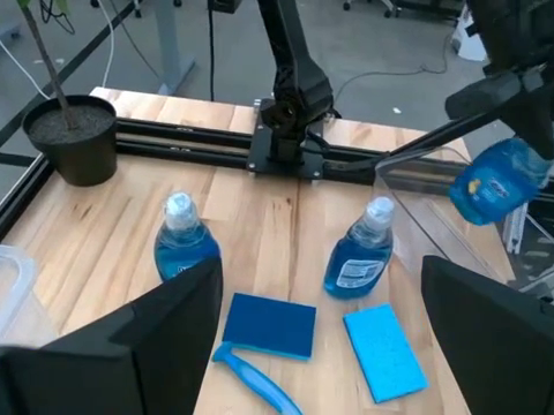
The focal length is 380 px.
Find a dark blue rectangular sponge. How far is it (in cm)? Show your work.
Pixel: (269, 327)
Edges: (227, 317), (312, 334)
Apparent span = √((312 − 227)² + (334 − 317)²) = 87 px
Physical span ≈ 10.3 cm
Depth = focal length × physical span ÷ apparent span = 380 × 10.3 ÷ 87 = 45.0 cm
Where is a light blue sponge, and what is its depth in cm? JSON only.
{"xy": [392, 370], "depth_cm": 42.1}
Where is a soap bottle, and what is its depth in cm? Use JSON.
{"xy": [502, 180], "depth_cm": 41.2}
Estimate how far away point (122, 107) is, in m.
0.708
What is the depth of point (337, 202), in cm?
61.0
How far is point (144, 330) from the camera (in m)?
0.064
